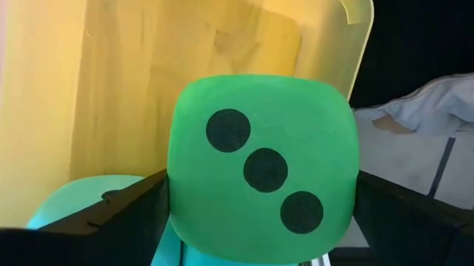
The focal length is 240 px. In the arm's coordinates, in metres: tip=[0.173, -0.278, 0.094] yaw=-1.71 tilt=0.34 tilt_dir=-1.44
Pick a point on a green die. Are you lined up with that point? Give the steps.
Green die: pixel (264, 154)
Spot straight below the gripper: (261, 176)
Error right in the image ≈ -0.004 m
Error up in the image ≈ 0.015 m
Image right, in the arm's axes = (cos(yaw), sin(yaw)) = (cos(-1.71), sin(-1.71)) = (-0.139, -0.990)
Image up, in the arm's axes = (-sin(yaw), cos(yaw)) = (0.990, -0.139)
Move = error right × image right + error up × image up = -0.004 × (-0.139, -0.990) + 0.015 × (0.990, -0.139) = (0.015, 0.002) m
New position = tip + move = (0.173, -0.278) + (0.015, 0.002) = (0.188, -0.276) m
Length of the move = √(0.015² + 0.002²) = 0.015 m
Lined up (within 0.02 m)? 0.015 < 0.02, so yes
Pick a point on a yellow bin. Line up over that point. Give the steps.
Yellow bin: pixel (102, 58)
Spot straight below the gripper: (261, 176)
Error right in the image ≈ -0.078 m
Error up in the image ≈ 0.057 m
Image right, in the arm's axes = (cos(yaw), sin(yaw)) = (cos(-1.71), sin(-1.71)) = (-0.139, -0.990)
Image up, in the arm's axes = (-sin(yaw), cos(yaw)) = (0.990, -0.139)
Move = error right × image right + error up × image up = -0.078 × (-0.139, -0.990) + 0.057 × (0.990, -0.139) = (0.067, 0.069) m
New position = tip + move = (0.173, -0.278) + (0.067, 0.069) = (0.240, -0.209) m
Length of the move = √(0.067² + 0.069²) = 0.096 m
Already lined up (within 0.02 m)? 0.096 ≥ 0.02, so no
